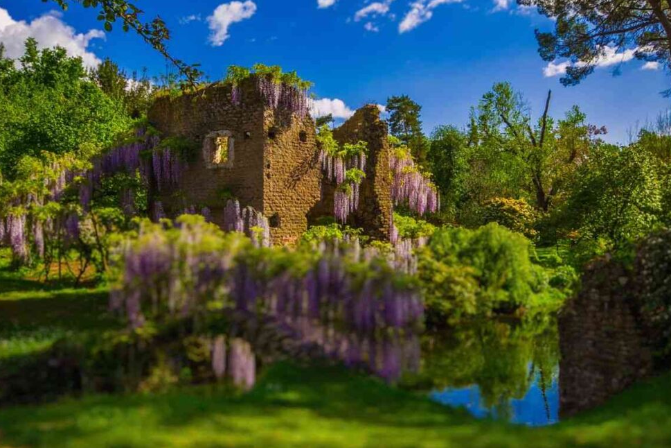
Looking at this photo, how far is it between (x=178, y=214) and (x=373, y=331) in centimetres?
1110

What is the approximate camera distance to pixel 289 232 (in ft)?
54.8

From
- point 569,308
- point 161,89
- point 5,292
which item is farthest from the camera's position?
point 161,89

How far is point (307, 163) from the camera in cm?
1718

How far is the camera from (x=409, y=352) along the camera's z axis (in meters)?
7.55

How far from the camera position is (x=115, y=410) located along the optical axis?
5470mm

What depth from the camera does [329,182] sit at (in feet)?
59.2

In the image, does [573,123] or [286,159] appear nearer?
[286,159]

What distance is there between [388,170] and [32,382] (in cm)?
1403

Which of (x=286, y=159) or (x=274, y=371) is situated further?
(x=286, y=159)

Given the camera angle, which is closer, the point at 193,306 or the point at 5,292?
the point at 193,306

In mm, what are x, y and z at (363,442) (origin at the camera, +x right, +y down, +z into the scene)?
(270, 2124, 5076)

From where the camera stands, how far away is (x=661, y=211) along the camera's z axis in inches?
603

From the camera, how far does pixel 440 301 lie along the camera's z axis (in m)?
11.7

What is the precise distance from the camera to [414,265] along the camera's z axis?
1231 centimetres

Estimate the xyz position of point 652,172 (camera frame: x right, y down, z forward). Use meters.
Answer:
(9.37, -1.53, 15.42)

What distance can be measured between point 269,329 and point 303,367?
751mm

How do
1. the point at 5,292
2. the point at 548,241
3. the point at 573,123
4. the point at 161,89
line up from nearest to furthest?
1. the point at 5,292
2. the point at 161,89
3. the point at 548,241
4. the point at 573,123

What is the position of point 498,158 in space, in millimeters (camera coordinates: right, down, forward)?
(9758, -3910, 31142)

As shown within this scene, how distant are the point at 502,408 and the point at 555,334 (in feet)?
15.1

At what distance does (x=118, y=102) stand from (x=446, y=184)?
889 inches

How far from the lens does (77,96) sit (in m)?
33.4

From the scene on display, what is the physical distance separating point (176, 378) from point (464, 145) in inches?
1085
